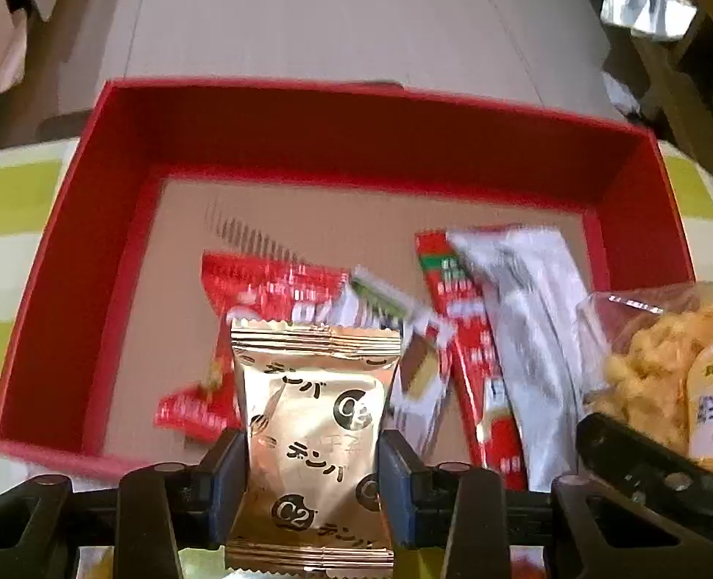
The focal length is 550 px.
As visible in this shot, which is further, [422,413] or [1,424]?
[422,413]

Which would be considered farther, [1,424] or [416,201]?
[416,201]

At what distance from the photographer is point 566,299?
249 mm

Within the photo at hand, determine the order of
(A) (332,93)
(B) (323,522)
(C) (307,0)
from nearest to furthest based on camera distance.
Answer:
1. (B) (323,522)
2. (A) (332,93)
3. (C) (307,0)

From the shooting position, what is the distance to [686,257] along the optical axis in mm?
222

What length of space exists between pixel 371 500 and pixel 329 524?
0.54 inches

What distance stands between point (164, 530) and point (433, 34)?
865mm

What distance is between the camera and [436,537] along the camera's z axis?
0.334ft

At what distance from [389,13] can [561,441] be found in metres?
0.798

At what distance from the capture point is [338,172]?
1.009 ft

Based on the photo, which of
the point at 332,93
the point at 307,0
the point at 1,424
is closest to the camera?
the point at 1,424

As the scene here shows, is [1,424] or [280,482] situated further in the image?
[1,424]

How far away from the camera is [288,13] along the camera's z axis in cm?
80.2

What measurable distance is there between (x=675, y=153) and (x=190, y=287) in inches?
13.94

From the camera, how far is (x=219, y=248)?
28.5 cm

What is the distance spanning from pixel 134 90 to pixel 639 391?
25.8 centimetres

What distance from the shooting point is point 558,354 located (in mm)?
221

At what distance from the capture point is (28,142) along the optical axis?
0.656 meters

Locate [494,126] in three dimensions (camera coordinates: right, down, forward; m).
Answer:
(0.071, -0.084, 0.269)

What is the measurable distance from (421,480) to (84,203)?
0.204 metres

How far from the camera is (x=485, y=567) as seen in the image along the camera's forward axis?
0.068 metres

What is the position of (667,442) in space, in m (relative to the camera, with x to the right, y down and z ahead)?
(0.093, 0.044, 0.140)

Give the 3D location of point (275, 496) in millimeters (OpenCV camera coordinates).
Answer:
(-22, 58, 147)
